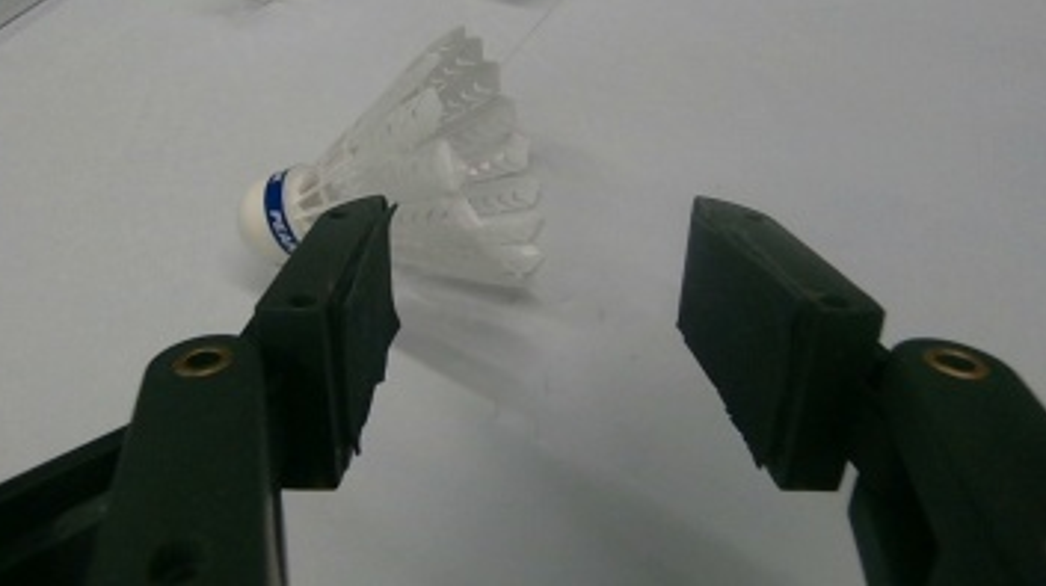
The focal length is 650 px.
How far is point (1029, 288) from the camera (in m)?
0.15
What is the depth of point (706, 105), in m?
0.20
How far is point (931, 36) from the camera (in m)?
0.20
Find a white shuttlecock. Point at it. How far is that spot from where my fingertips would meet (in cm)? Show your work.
Where the fingertips would meet: pixel (538, 280), depth: about 11.2 cm
White shuttlecock: pixel (431, 149), depth: about 13.4 cm
Forward = object depth - fingertip depth = 13.4 - 11.2 = 2.2 cm
Right of the fingertips: about -2.0 cm
Down from the fingertips: about -2.6 cm
Distance = sqrt(forward^2 + right^2 + down^2) = sqrt(2.2^2 + (-2.0)^2 + (-2.6)^2) = 3.9 cm
